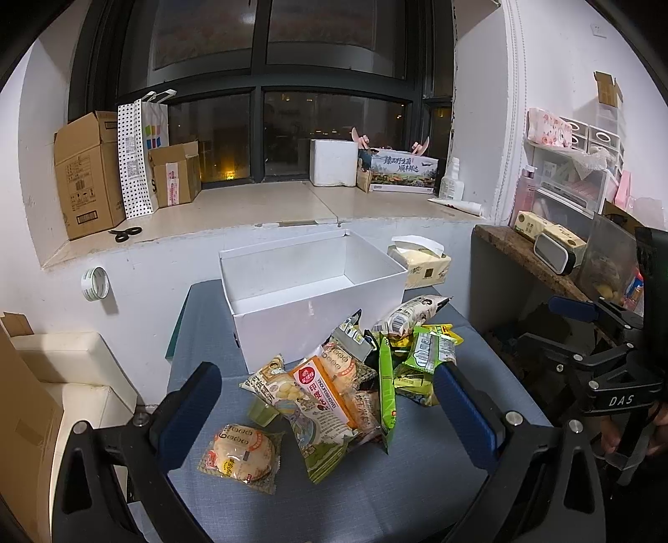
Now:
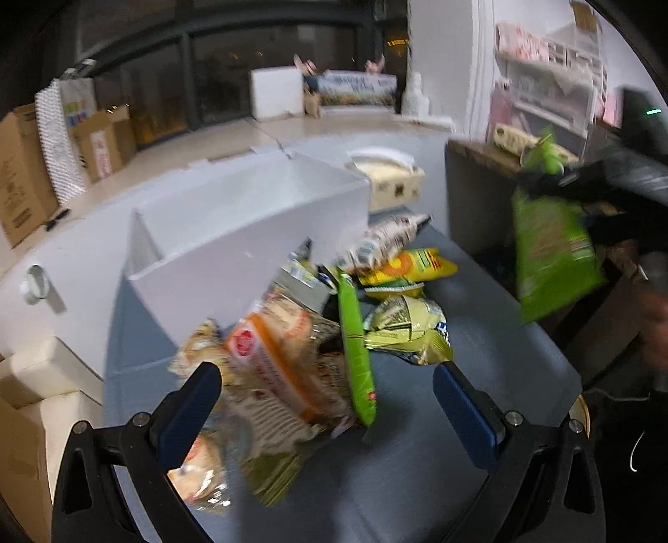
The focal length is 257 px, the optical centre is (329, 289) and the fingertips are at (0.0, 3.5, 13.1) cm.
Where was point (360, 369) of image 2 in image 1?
[388, 397]
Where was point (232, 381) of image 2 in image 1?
[302, 396]
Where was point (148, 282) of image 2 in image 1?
[243, 323]
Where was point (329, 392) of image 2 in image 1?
[363, 414]
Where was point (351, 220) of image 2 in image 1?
[391, 298]
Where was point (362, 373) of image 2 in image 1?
[389, 399]
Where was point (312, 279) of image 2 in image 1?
[361, 338]
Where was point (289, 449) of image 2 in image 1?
[339, 441]
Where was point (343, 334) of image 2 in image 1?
[379, 375]
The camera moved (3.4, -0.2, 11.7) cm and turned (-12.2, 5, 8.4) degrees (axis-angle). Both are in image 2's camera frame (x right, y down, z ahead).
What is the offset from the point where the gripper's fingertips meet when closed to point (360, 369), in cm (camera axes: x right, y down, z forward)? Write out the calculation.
Match in image 1: (388, 397)
Lens distortion: too large to triangulate
Depth by eye ≈ 17.3 cm
Right of the camera ≈ 2.2 cm
Down from the camera ≈ 5.6 cm
From the fingertips = (right, down, depth) - fingertips = (2.2, 5.6, 17.3) - (0.0, 3.5, 13.1) = (2.2, 2.1, 4.2) cm
Would closing now pinch that exact spot? no
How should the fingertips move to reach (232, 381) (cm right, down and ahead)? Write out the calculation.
Match in image 1: (302, 396)
Lens distortion: too large to triangulate
Depth by eye ≈ 18.2 cm
Right of the camera ≈ -7.6 cm
Down from the camera ≈ 7.2 cm
From the fingertips = (right, down, depth) - fingertips = (-7.6, 7.2, 18.2) - (0.0, 3.5, 13.1) = (-7.6, 3.7, 5.1) cm
Would closing now pinch that exact spot? no
